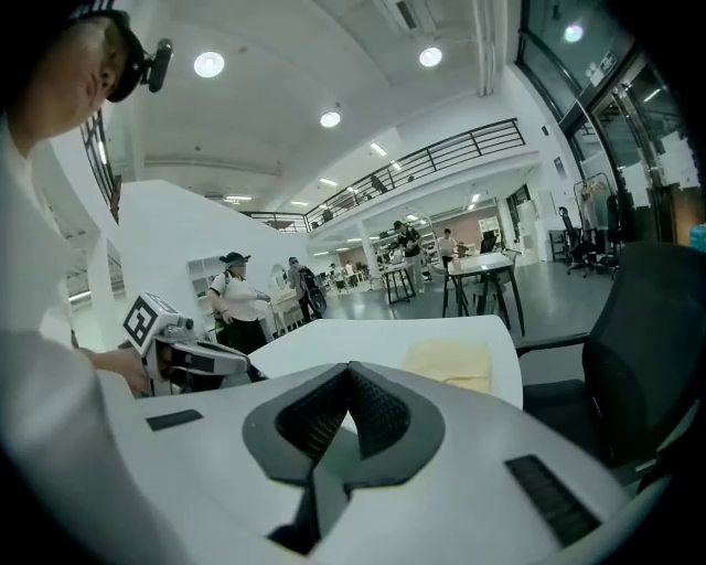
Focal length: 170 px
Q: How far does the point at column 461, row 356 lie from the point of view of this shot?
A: 33.8 centimetres from the camera.
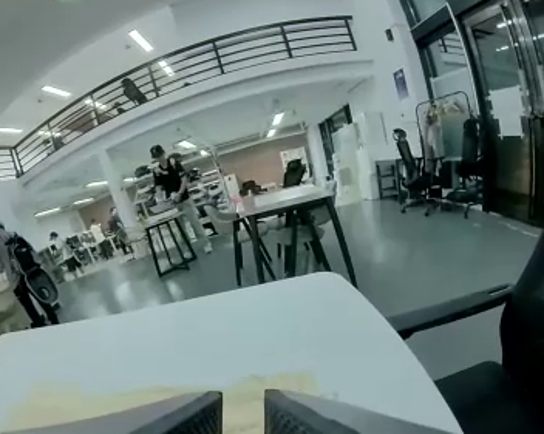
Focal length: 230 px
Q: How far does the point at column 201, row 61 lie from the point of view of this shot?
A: 426.6 centimetres from the camera.
